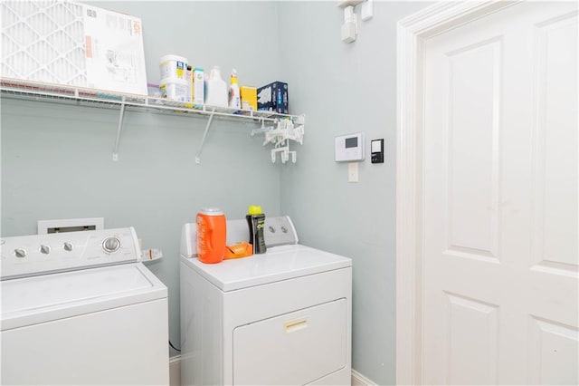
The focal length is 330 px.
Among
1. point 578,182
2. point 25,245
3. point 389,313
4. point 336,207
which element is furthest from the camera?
point 336,207

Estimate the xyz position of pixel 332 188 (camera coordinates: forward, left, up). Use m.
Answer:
(2.12, -0.28, 0.03)

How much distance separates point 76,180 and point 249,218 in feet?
3.23

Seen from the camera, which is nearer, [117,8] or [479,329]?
[479,329]

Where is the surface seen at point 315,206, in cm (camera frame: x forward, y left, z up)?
(226, -18, -9)

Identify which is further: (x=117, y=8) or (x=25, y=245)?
(x=117, y=8)

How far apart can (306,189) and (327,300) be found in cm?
85

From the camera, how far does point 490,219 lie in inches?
57.5

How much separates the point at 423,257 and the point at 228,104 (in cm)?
147

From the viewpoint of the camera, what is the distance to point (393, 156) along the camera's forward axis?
5.65ft

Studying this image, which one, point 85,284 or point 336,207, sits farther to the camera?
point 336,207

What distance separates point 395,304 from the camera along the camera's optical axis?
5.70 feet

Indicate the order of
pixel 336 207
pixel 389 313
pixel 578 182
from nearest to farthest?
pixel 578 182, pixel 389 313, pixel 336 207

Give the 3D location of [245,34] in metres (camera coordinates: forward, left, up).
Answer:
(2.41, 0.32, 1.16)

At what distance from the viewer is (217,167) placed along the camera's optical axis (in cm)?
231

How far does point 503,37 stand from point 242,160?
1.67 m

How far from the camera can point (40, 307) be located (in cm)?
111

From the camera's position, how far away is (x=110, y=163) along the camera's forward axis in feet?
6.33

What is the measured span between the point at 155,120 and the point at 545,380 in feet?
7.72

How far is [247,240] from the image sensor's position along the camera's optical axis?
203cm

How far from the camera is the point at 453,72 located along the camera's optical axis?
157 centimetres

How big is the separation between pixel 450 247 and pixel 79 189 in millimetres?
2003

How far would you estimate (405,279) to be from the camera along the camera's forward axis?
5.54ft
